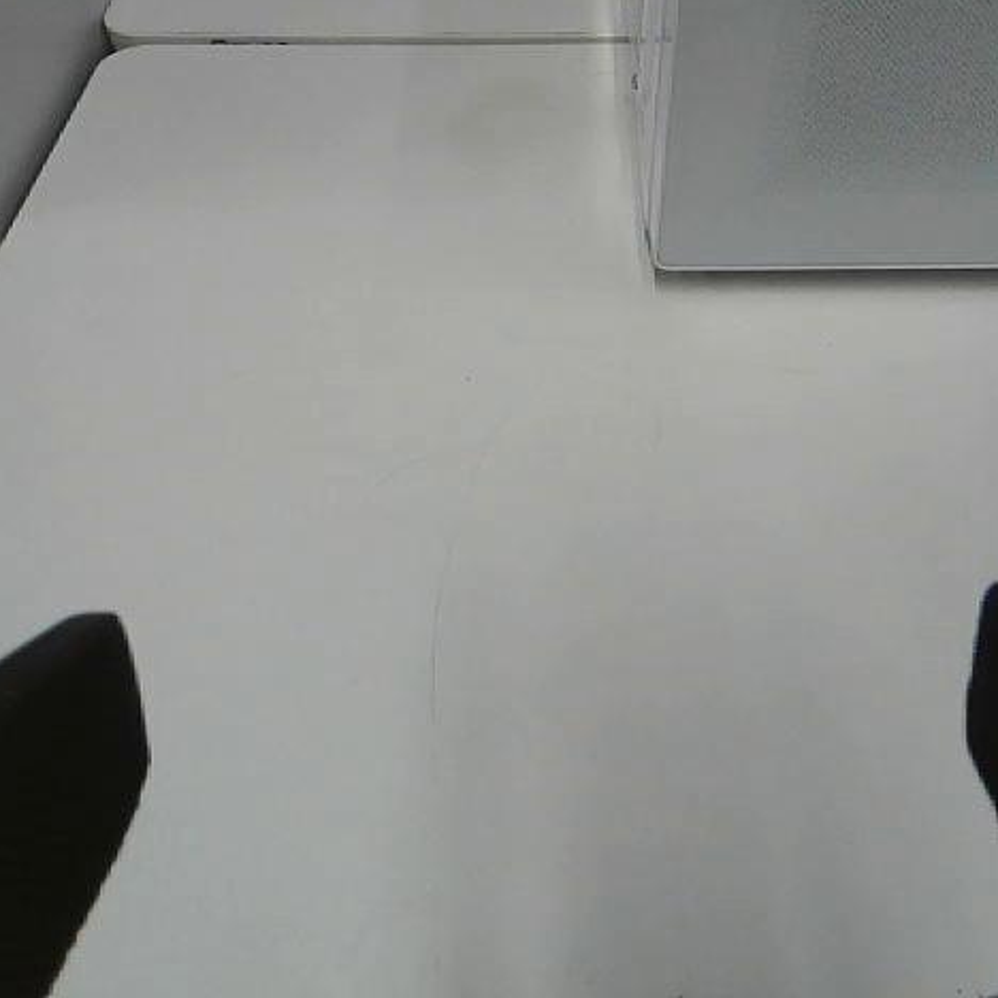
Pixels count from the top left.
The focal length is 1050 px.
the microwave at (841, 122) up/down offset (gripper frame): 3.7 cm up
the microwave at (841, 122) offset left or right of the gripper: 13.2 cm right
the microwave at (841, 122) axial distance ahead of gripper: 38.8 cm
